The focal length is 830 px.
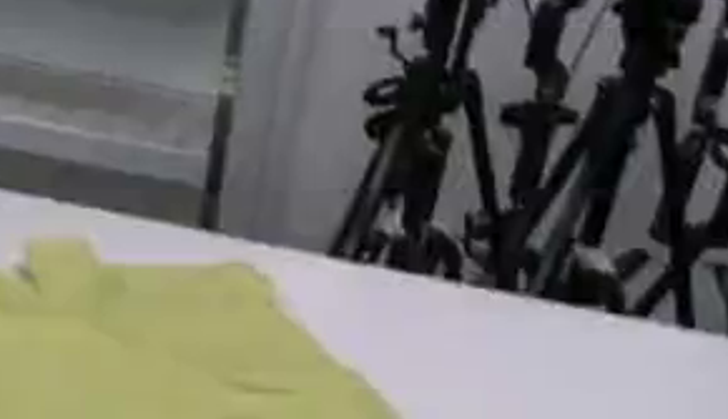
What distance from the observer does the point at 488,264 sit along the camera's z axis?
3.863ft

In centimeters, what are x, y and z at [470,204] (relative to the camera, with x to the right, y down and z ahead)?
(17.8, -0.5, 145.3)

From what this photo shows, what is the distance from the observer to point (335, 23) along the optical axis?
59.08 inches

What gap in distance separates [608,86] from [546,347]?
29.99 inches

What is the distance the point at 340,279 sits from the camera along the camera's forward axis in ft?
1.790

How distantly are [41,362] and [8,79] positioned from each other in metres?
1.001

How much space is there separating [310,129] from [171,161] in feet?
1.712

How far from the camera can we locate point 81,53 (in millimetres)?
1379

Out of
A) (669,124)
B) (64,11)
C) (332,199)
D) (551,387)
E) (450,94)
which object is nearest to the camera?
(551,387)

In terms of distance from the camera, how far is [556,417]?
420 millimetres

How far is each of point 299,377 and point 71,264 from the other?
0.156 meters

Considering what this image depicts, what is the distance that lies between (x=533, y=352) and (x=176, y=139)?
0.739m

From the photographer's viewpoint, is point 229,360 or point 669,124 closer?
point 229,360

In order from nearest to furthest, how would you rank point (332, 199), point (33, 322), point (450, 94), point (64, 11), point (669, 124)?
point (33, 322), point (450, 94), point (669, 124), point (64, 11), point (332, 199)

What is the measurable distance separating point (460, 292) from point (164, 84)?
94.9 cm

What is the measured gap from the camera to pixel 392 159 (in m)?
1.112

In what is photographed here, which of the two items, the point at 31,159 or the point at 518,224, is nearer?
the point at 518,224

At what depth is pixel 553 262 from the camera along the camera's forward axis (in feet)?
3.818

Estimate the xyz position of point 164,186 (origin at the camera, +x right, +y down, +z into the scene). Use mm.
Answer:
(-330, -36, 1362)

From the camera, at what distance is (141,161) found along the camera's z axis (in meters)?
1.016

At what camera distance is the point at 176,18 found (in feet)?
4.471

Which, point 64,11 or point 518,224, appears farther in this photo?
point 64,11

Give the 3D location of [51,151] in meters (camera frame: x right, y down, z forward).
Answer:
(-0.392, -0.072, 1.025)
